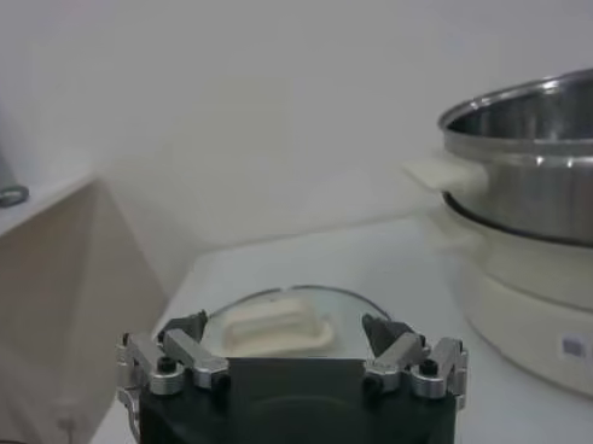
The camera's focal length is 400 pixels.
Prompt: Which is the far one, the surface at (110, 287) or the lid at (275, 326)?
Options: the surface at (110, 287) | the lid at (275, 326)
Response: the surface at (110, 287)

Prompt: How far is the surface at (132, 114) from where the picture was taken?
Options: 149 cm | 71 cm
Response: 71 cm

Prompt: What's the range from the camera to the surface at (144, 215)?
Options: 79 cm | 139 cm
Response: 79 cm

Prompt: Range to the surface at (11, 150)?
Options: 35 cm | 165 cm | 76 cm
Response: 76 cm

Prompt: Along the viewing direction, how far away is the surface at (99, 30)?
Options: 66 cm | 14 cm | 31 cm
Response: 66 cm

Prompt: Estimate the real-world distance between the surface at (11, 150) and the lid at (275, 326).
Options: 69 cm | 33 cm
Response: 69 cm

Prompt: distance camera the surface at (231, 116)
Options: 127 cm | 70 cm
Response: 70 cm

